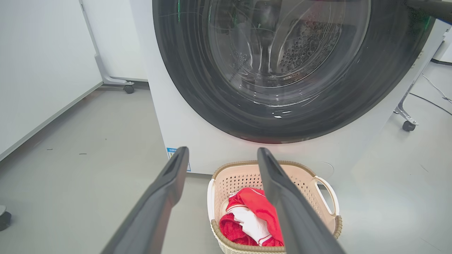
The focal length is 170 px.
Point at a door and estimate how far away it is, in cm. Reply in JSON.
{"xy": [211, 88], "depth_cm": 37.4}
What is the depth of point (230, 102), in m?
0.388
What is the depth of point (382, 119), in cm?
40.2
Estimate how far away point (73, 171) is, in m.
0.615
